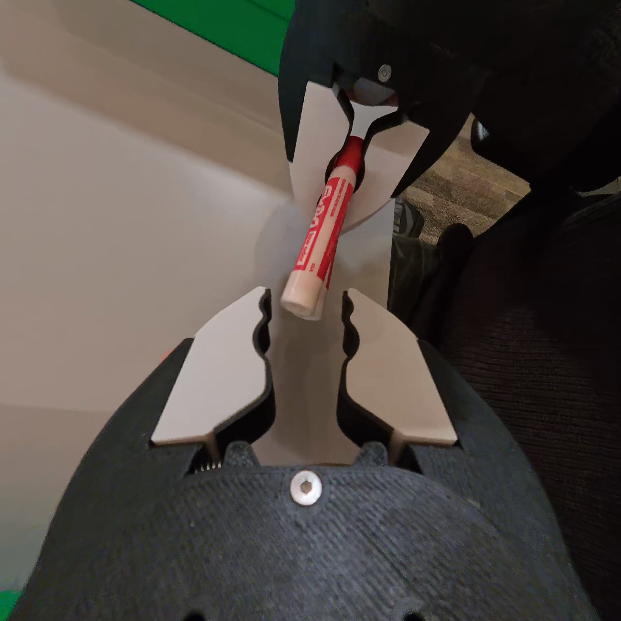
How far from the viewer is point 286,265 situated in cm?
23.2

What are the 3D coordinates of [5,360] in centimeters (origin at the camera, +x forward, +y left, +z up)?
(16.1, 18.8, -3.1)

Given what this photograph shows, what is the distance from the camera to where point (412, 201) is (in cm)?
129.1

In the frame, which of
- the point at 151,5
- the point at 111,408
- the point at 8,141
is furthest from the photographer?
the point at 151,5

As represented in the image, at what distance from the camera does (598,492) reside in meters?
0.173

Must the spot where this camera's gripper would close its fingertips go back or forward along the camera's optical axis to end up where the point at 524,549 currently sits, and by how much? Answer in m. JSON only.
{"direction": "back", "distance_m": 0.099}

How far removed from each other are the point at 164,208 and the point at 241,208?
61mm

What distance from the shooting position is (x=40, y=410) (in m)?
0.160

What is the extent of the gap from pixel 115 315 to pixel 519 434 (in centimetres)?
31.6

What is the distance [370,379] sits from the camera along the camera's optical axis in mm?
78

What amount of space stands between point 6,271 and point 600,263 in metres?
0.420

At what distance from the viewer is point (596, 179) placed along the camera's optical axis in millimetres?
259

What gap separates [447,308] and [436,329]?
0.99 inches

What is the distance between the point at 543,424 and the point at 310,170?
249 millimetres

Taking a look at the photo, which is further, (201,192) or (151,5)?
(151,5)

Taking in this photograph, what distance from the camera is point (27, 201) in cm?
18.6

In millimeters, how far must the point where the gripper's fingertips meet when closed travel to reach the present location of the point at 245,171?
167

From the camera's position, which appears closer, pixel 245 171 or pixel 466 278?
pixel 245 171

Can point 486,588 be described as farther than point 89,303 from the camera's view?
No

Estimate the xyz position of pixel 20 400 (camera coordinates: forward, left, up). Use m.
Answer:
(0.158, 0.176, -0.055)

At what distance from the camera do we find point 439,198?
4.440 feet

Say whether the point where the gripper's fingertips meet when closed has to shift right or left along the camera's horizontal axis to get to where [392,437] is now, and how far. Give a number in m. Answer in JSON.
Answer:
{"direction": "right", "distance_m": 0.022}

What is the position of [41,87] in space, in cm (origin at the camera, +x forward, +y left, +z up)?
(20.9, 21.6, 17.9)

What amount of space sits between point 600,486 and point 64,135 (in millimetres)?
463

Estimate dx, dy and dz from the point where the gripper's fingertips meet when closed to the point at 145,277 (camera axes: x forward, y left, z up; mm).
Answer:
(51, 122, 16)

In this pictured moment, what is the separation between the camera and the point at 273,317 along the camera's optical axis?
0.216 meters

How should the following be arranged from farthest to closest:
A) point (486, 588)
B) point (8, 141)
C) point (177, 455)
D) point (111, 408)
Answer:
1. point (8, 141)
2. point (111, 408)
3. point (177, 455)
4. point (486, 588)
